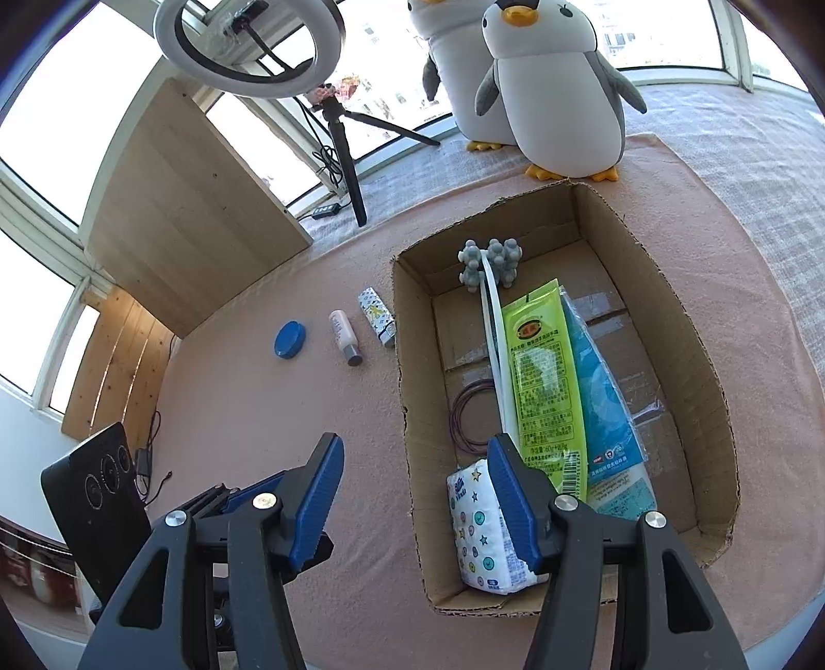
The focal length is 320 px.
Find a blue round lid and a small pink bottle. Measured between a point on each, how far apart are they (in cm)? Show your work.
Blue round lid: at (289, 340), depth ≈ 38.1 cm
Small pink bottle: at (345, 338), depth ≈ 31.7 cm
Gap in the image plane ≈ 8.9 cm
Depth gap = 38.1 − 31.7 = 6.4 cm
Total distance = √(gap in the image plane² + depth gap²) = √(8.9² + 6.4²) = 11.0 cm
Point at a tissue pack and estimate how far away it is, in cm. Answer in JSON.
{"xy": [479, 530], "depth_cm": 14.4}
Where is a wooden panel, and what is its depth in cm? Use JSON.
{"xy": [191, 207], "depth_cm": 41.5}
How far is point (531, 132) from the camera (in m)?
0.237
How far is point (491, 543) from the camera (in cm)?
13.6
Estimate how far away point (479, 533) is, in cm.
14.4
